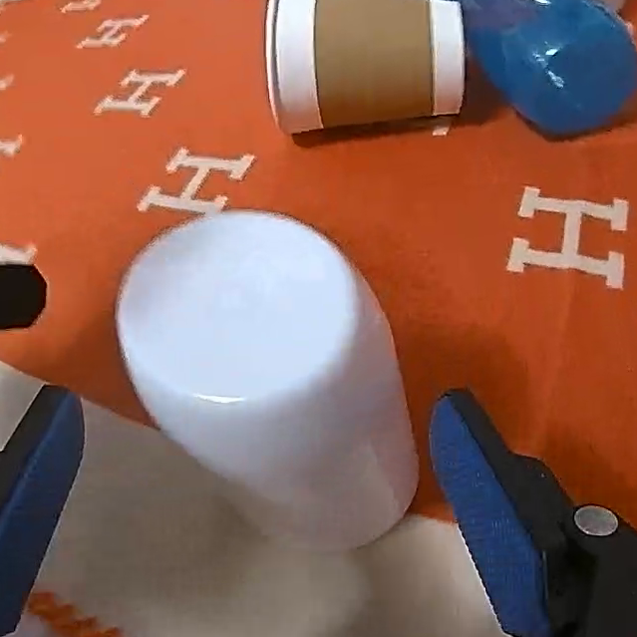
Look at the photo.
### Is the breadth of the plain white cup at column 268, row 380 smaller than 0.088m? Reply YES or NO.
YES

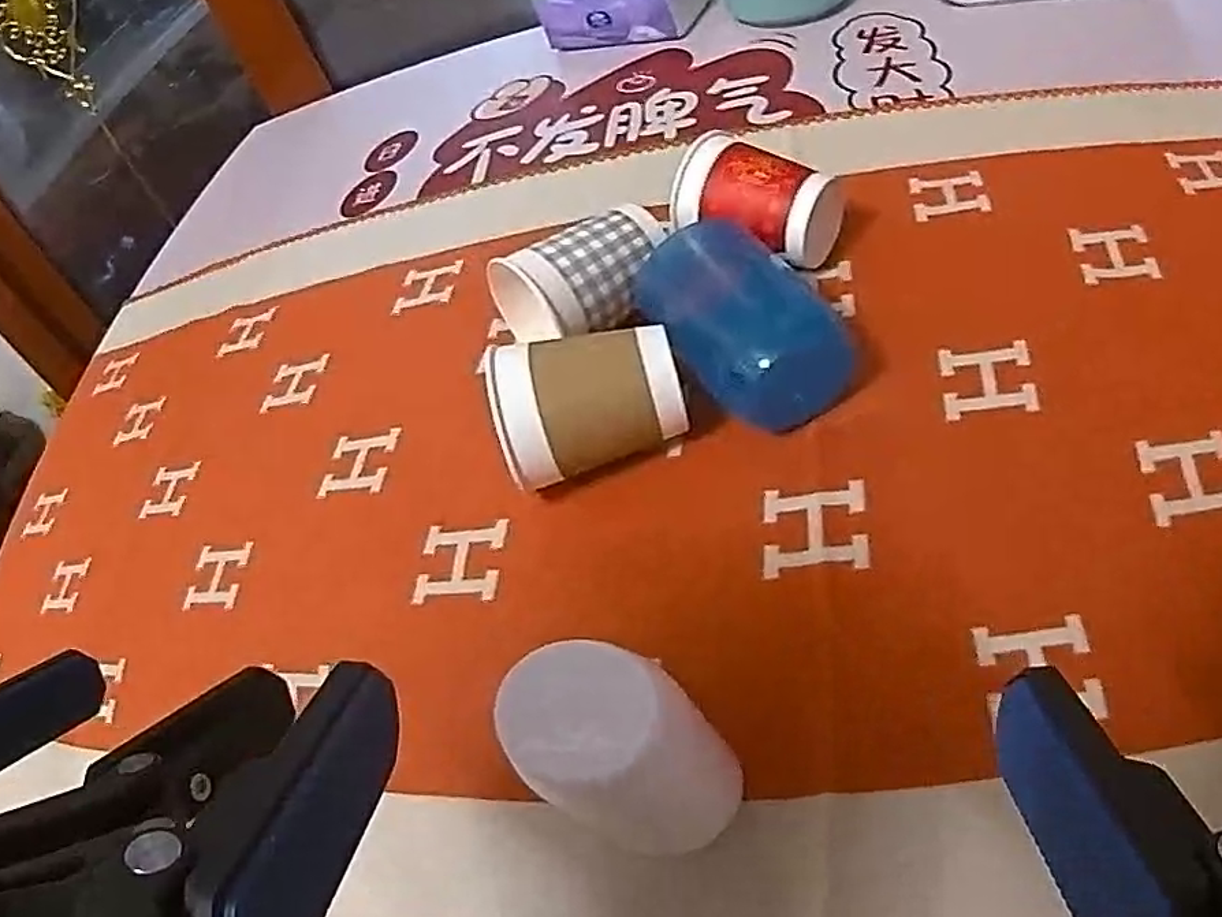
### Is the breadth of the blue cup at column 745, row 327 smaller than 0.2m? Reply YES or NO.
YES

